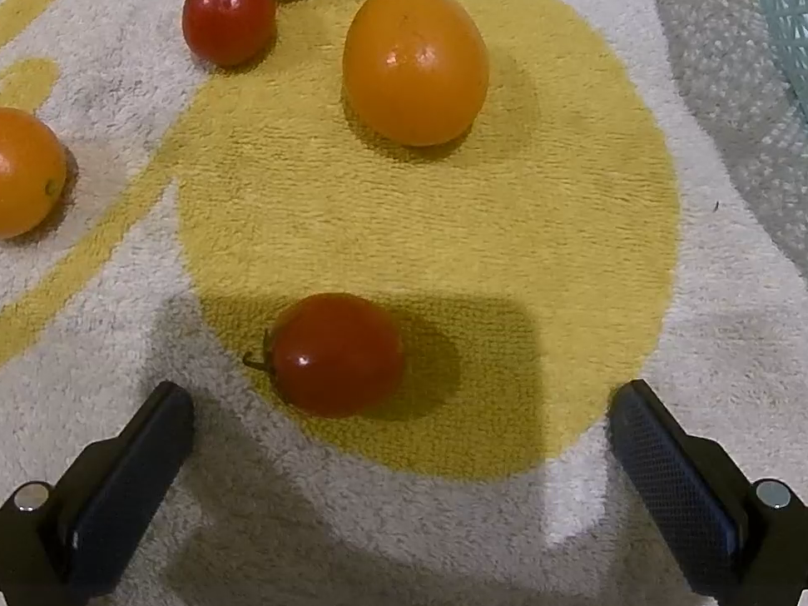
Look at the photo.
**A curtain is raised over the photo from its bottom edge. Which of the dark fruit located at (331, 350) or the glossy red tomato located at (230, 4) gets covered first?**
The dark fruit.

**If this photo were cut into a left photo and a right photo, which one, right or left, would the glossy red tomato located at (230, 4) mostly be missing from?**
Right.

